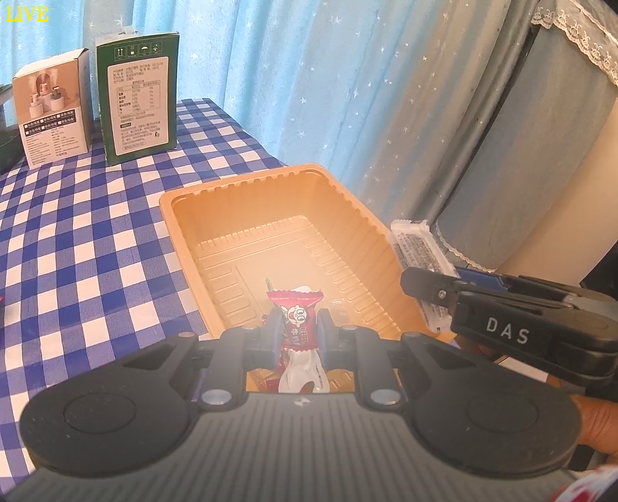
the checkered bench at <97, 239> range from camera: 29.0 centimeters.
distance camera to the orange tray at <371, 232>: 31.8 centimeters.
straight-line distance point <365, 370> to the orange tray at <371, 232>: 25.9 centimeters.
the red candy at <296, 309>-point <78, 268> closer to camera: The red candy at <296, 309>.
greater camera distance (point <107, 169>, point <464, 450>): Point <107, 169>.
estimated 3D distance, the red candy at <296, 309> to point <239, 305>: 15.2 centimeters.
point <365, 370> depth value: 7.2 centimeters.
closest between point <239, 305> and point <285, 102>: Point <239, 305>.
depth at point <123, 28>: 40.5 centimeters.
